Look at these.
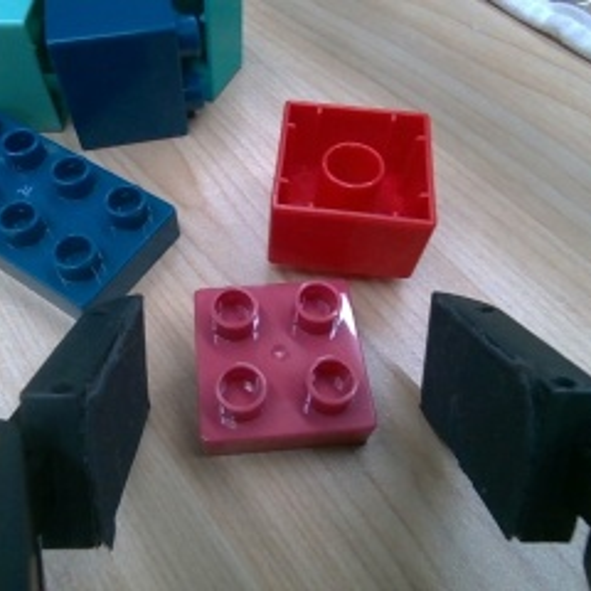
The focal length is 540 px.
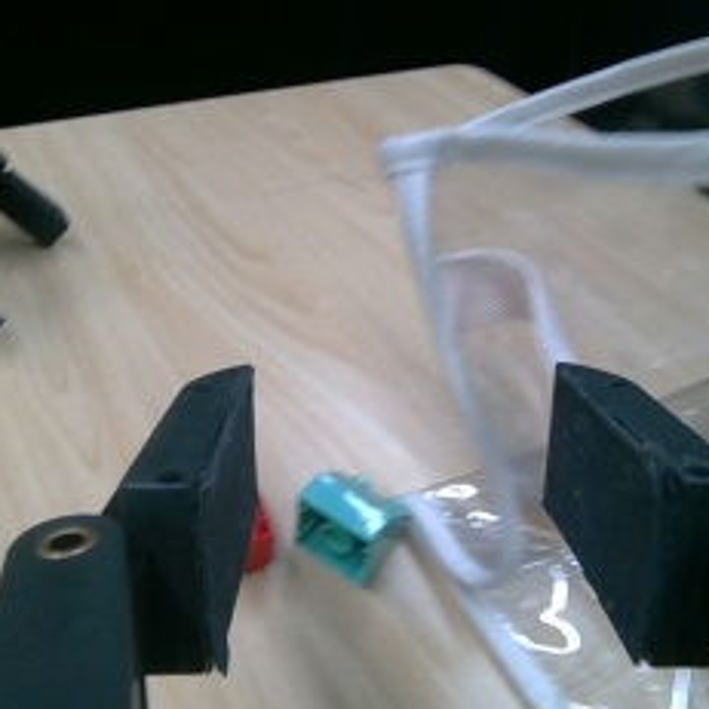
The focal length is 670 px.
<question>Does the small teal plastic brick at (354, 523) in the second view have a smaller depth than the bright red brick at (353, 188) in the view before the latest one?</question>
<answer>no</answer>
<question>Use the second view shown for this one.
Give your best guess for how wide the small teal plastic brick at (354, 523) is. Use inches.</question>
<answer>around 1.5 inches</answer>
